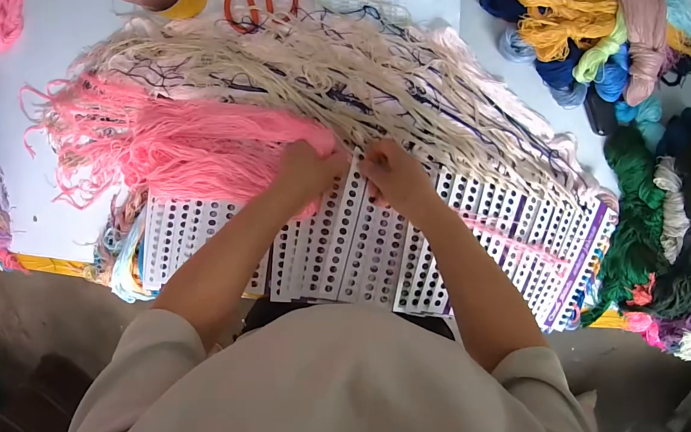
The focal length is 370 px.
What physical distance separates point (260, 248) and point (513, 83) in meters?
0.449

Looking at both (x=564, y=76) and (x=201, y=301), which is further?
(x=564, y=76)

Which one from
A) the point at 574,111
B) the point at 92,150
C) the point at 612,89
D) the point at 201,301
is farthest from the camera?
the point at 92,150

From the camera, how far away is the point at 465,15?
1.643 feet

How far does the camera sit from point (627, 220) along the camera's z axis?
53.2cm

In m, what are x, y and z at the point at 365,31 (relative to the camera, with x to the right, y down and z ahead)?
(0.031, -0.265, 0.484)

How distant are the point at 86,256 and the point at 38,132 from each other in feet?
0.972

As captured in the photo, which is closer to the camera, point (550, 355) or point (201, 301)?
point (550, 355)

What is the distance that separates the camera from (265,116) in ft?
1.658

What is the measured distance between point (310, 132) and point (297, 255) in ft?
0.577

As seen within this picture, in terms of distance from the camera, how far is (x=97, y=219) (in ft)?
2.045

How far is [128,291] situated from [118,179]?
21.4 cm

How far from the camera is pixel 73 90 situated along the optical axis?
1.728ft

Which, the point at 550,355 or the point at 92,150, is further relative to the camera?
the point at 92,150

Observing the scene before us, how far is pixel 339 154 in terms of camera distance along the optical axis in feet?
1.619

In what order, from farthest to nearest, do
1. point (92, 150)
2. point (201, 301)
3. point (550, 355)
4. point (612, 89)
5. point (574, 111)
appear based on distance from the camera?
point (92, 150), point (574, 111), point (612, 89), point (201, 301), point (550, 355)

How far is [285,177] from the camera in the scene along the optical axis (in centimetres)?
42.3

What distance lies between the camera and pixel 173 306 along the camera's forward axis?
0.340 metres

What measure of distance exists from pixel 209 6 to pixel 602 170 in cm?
69.8

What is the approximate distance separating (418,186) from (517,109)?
234 mm

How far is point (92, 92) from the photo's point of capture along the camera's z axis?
1.654ft

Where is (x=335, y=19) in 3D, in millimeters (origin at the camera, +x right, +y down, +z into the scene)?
(-10, -285, 480)

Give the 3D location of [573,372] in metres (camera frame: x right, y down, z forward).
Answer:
(1.215, 0.753, 1.540)
